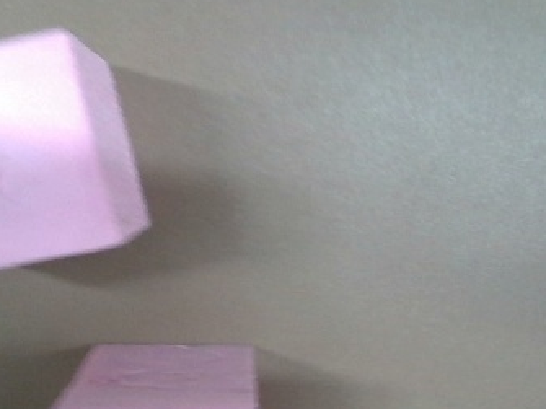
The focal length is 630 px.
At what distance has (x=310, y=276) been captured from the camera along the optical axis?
0.24 m

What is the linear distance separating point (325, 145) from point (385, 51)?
4.0 centimetres

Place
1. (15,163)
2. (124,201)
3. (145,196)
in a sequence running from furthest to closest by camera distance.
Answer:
1. (145,196)
2. (124,201)
3. (15,163)

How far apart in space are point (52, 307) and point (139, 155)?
0.220ft

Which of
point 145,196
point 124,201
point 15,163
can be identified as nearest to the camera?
point 15,163

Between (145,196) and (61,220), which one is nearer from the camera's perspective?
(61,220)

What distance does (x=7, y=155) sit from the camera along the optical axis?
0.18 metres

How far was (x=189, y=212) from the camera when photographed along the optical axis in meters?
0.24

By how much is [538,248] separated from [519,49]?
0.248 ft

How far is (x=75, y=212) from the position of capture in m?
0.18

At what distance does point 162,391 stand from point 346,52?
13.6cm

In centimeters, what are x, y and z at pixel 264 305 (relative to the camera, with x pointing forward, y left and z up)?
(24.3, 0.3, -3.9)

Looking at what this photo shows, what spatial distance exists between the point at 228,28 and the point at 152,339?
0.12 metres

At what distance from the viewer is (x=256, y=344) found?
0.24m

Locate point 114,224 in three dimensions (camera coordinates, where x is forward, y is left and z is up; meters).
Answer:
(0.180, 0.045, -0.006)

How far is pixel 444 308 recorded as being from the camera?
0.804 feet

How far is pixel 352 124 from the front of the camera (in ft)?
0.78

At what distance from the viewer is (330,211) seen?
24.1 cm

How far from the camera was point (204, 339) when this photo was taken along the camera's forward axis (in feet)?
0.80

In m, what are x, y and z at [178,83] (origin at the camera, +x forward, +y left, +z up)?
(0.236, 0.034, 0.043)

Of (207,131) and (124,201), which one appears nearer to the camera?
(124,201)

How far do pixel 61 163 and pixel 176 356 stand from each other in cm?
9.0

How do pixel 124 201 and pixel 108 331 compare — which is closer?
pixel 124 201
